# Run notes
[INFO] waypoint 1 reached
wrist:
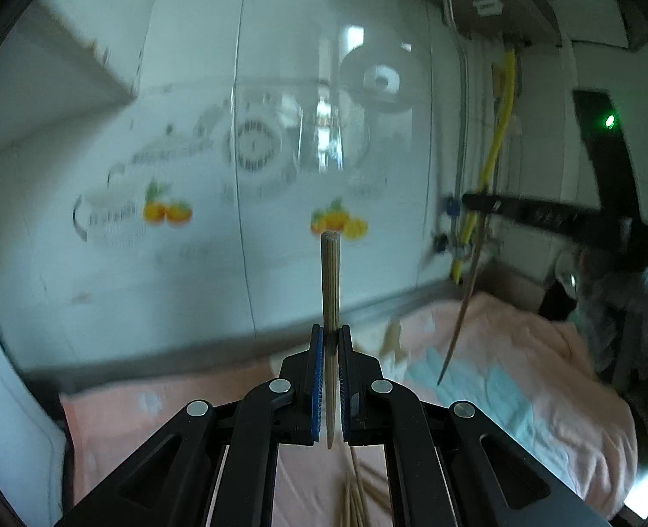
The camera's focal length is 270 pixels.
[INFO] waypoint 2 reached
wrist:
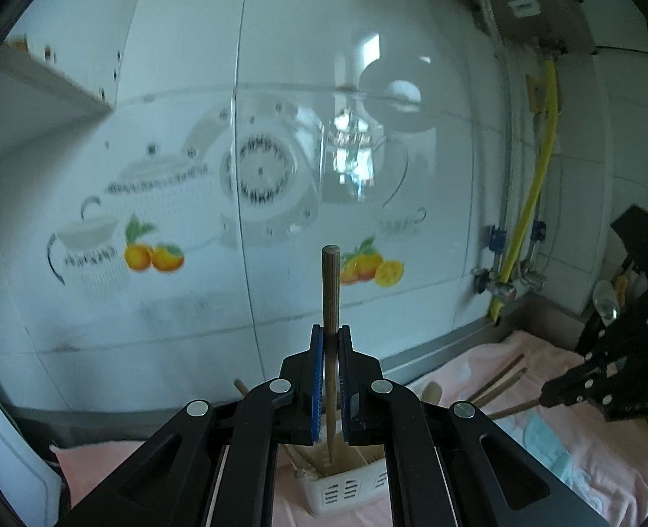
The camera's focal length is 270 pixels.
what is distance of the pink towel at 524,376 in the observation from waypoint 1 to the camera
~39.4 cm
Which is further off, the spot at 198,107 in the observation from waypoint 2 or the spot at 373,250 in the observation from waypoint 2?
the spot at 373,250 in the observation from waypoint 2
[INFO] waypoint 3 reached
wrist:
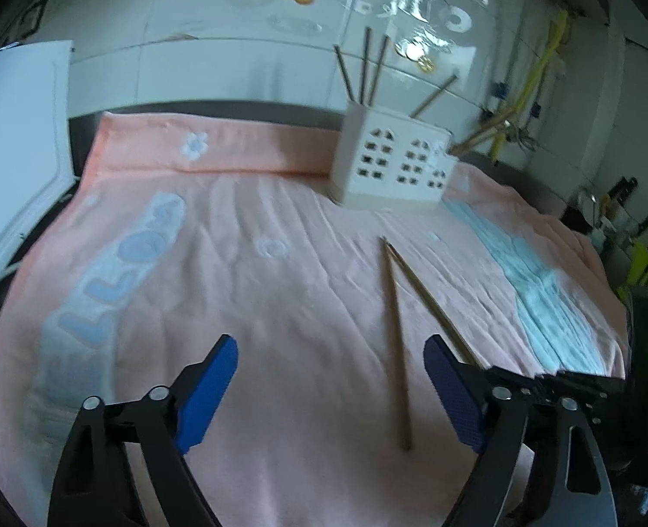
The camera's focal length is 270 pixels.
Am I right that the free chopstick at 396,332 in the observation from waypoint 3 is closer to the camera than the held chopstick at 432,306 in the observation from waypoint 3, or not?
yep
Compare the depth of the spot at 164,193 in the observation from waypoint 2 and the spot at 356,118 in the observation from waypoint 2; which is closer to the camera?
the spot at 164,193 in the observation from waypoint 2
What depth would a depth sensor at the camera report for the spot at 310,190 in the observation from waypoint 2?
~26.6 cm
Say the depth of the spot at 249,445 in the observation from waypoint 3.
~11.8 cm
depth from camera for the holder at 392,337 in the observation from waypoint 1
~38.4 cm
